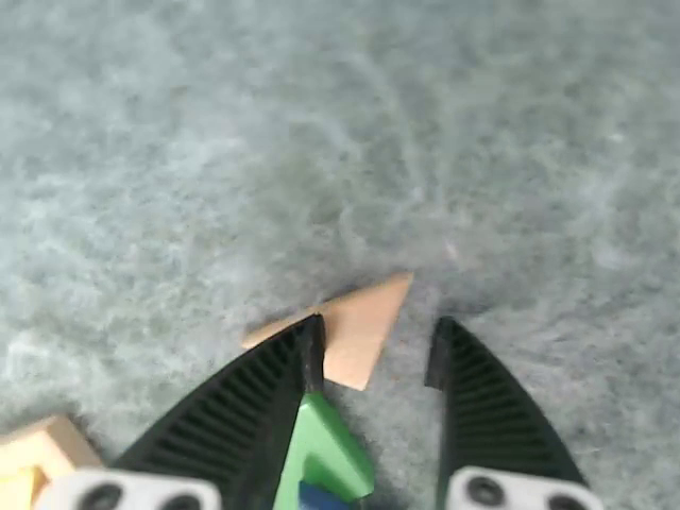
**How far is the point at x=345, y=248 from where the picture was taken?**
11.9cm.

**please estimate depth for the point at x=595, y=421**
12.8cm.

**I want to know how far the small plain-wood triangle at pixel x=356, y=324 is from the camera.**
12.1cm.

**So how far away from us is the point at x=580, y=412 in this picture?**
12.7cm.

